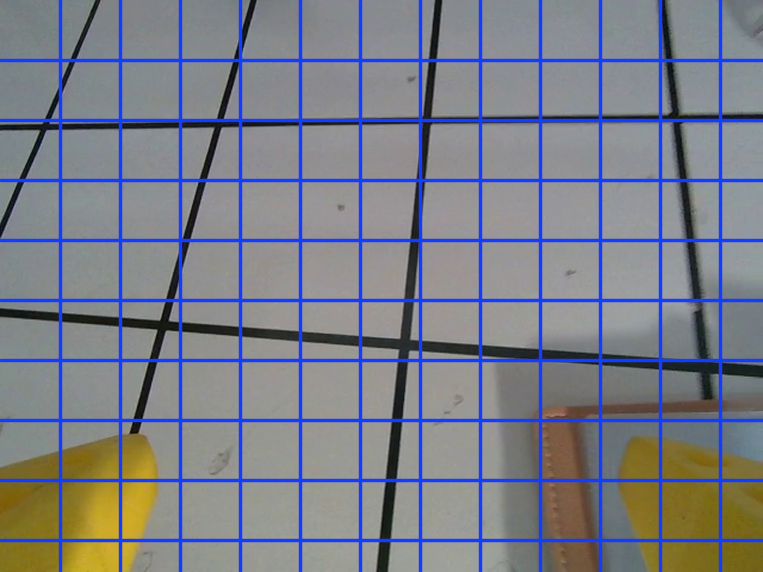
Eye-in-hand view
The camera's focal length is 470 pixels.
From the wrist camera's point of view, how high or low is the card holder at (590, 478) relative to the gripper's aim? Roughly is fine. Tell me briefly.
A correction of 5 centimeters down.
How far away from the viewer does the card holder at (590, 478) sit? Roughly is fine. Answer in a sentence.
It's about 15 centimeters away.
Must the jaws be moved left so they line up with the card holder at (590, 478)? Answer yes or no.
no
